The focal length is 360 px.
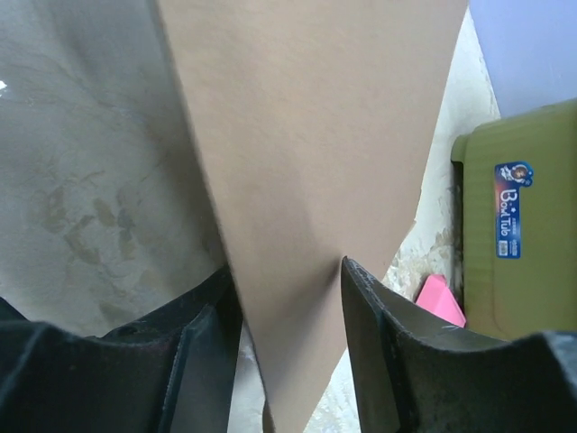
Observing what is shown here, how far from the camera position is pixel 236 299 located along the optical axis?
0.401 ft

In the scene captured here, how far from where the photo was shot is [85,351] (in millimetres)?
41

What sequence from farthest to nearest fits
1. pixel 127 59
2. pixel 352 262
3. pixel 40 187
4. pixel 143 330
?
1. pixel 127 59
2. pixel 40 187
3. pixel 352 262
4. pixel 143 330

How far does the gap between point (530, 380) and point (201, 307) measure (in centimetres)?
7.4

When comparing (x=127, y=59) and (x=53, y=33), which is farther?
(x=127, y=59)

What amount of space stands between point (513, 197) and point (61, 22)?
0.47 metres

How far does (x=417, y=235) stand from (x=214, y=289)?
0.39m

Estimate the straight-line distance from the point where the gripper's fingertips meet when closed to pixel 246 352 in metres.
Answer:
0.16

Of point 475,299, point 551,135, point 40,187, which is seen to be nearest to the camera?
point 40,187

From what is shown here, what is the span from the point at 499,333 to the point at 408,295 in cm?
12.8

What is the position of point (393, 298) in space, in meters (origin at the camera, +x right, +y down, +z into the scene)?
(0.027, 0.021, 0.098)

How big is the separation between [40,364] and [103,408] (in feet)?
0.05

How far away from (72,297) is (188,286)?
2.83 inches

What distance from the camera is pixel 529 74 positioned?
0.58 m

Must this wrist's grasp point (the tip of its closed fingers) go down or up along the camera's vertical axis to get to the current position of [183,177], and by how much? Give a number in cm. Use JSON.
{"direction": "up", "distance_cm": 5.0}

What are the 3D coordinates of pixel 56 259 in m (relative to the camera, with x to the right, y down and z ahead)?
(-0.137, 0.021, 0.201)

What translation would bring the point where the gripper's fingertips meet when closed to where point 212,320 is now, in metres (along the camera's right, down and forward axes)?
(-0.019, 0.007, -0.061)

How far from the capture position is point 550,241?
1.309ft

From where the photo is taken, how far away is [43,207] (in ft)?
0.65

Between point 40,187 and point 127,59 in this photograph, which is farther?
point 127,59

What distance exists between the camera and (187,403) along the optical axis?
0.07 metres

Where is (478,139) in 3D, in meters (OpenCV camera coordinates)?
(0.249, -0.113, 0.480)

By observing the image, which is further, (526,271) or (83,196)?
(526,271)

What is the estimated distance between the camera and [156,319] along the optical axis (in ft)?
0.27

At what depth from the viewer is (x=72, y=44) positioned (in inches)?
8.20

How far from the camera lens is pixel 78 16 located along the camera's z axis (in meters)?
0.21

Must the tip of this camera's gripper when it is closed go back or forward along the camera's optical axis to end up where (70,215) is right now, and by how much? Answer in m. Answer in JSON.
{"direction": "forward", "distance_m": 0.057}
